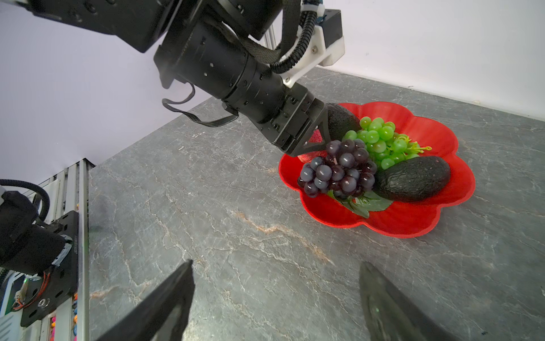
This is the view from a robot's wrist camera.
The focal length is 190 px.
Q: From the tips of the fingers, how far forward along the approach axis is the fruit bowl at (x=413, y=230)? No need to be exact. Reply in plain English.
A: Estimated 9cm.
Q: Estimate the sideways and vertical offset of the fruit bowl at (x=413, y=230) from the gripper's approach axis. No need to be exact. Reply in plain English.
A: Move the gripper 15cm right and 7cm down.
